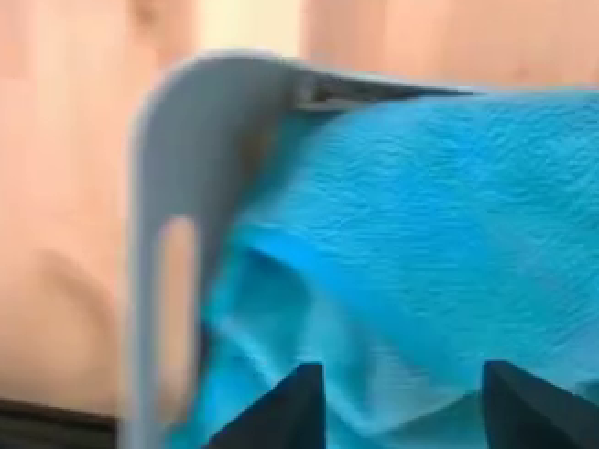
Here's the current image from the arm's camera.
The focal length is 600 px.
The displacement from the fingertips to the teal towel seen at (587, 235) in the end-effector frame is 1.8 in right, 0.8 in up and 1.4 in forward.
